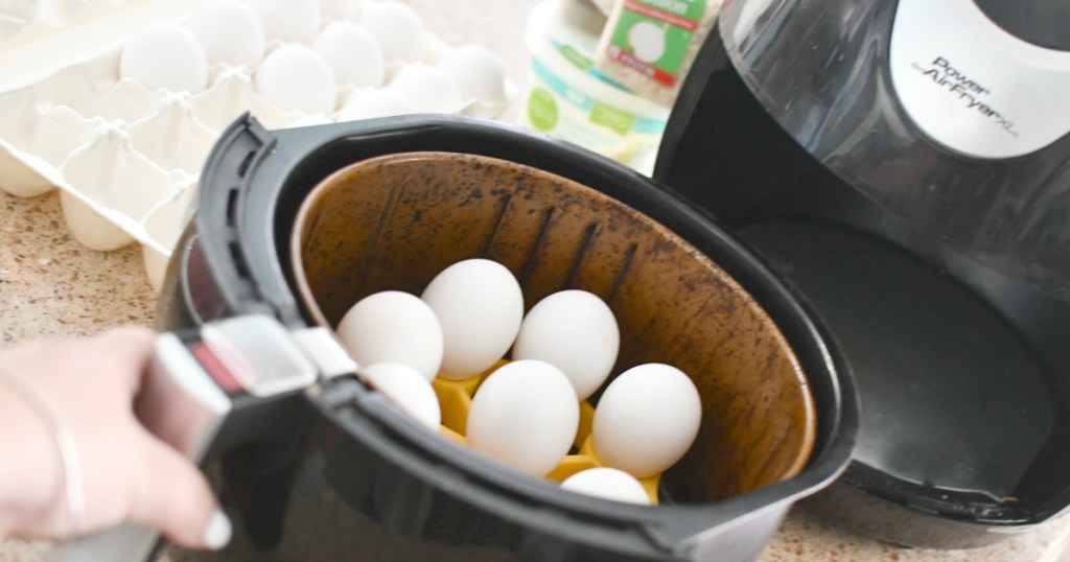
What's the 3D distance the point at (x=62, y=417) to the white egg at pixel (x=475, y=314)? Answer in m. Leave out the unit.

0.218

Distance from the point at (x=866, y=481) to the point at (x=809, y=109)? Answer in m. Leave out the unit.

0.171

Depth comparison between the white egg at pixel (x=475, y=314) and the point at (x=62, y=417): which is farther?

white egg at pixel (x=475, y=314)

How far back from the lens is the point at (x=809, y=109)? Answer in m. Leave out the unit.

0.616

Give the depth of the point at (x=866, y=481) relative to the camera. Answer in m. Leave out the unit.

0.643

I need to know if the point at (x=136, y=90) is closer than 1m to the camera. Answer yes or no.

Yes.

